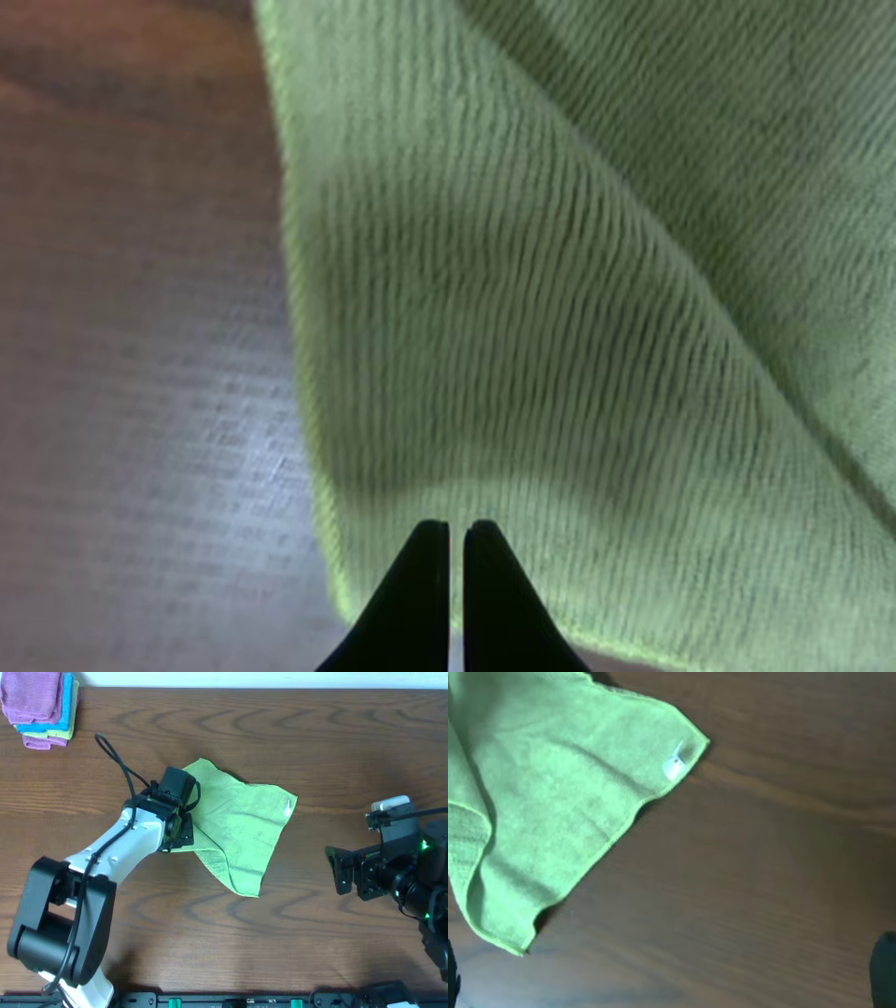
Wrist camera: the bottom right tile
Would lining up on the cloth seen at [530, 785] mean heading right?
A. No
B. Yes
A.

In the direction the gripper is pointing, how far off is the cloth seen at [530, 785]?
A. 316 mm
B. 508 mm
A.

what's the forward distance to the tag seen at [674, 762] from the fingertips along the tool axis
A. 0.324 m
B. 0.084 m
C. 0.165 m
A.

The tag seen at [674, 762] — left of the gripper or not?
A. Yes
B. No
B.

